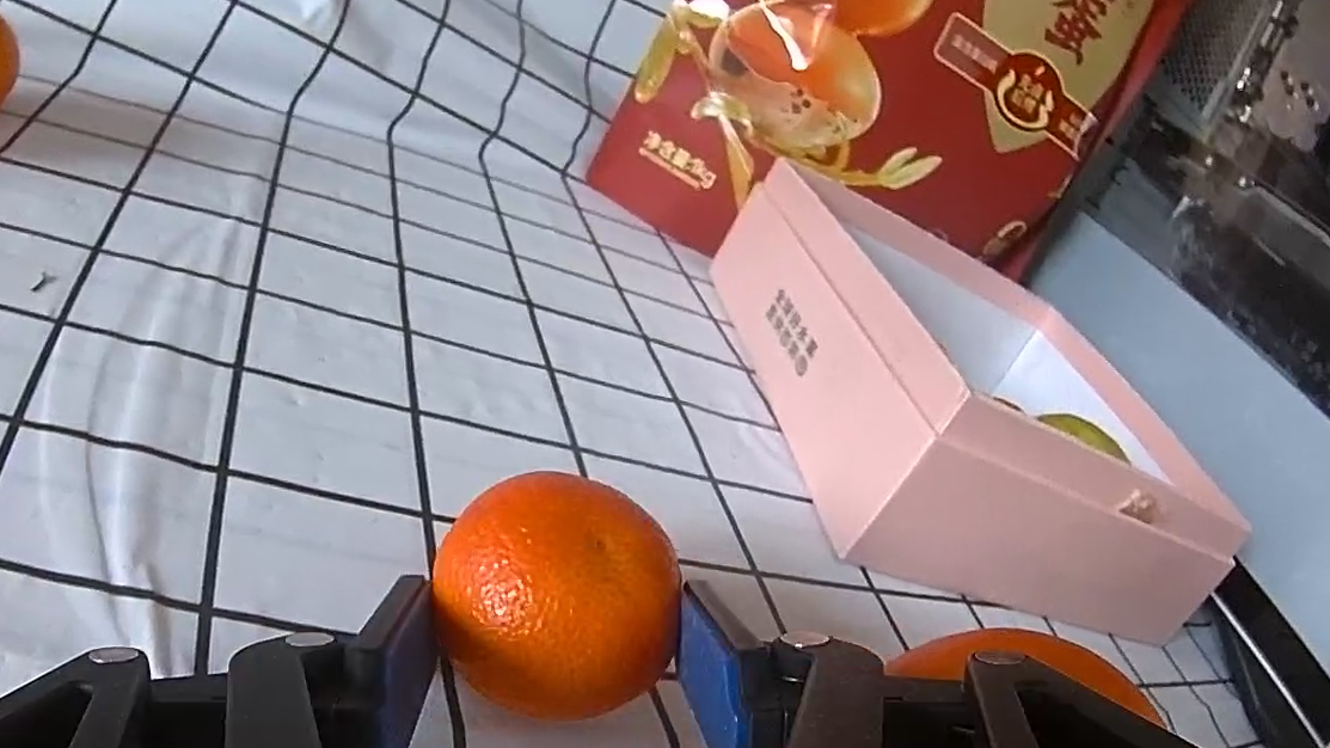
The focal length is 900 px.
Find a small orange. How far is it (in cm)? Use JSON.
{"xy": [556, 584], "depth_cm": 13.9}
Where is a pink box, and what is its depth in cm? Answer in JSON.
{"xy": [881, 342], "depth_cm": 27.8}
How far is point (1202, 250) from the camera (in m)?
0.443
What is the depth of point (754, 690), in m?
0.109
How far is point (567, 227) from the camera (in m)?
0.398
